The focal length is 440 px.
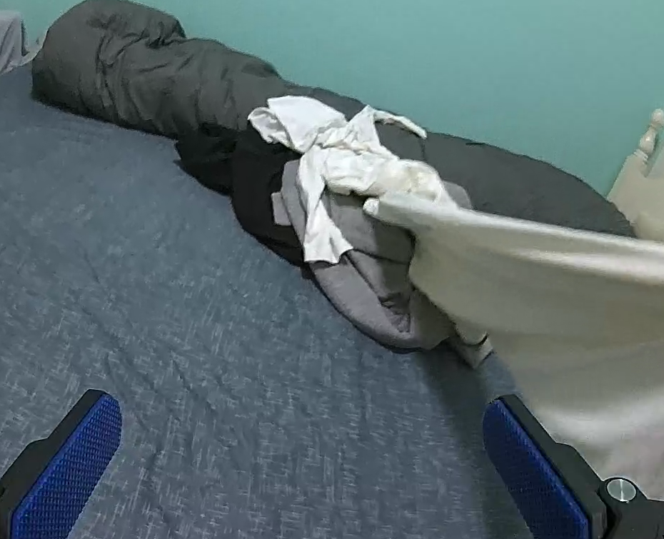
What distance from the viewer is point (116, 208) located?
0.624 m

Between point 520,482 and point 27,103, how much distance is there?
1.075 metres

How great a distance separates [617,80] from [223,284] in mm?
1369

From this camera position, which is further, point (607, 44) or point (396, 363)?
point (607, 44)

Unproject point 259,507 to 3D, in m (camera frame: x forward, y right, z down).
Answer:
(0.359, -0.063, 0.219)

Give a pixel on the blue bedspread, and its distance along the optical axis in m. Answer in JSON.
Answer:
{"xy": [29, 277], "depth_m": 0.440}

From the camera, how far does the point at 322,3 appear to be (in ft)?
3.479

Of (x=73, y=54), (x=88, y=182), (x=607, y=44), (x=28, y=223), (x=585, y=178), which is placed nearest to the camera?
(x=28, y=223)

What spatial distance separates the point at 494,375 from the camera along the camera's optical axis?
653 mm

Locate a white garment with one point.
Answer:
(600,320)

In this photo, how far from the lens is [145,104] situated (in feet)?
2.664

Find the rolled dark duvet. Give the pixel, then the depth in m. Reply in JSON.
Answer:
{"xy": [151, 70], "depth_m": 0.803}

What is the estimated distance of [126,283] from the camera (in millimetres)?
508

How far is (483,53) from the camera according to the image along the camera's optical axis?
112.9cm

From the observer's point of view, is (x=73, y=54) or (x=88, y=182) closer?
(x=88, y=182)

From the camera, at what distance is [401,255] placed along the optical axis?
0.681 metres

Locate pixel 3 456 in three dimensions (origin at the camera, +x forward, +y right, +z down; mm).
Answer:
(274, -278, 164)

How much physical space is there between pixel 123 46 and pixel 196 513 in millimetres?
922

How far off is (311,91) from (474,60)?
514 mm

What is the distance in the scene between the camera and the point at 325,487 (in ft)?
1.319
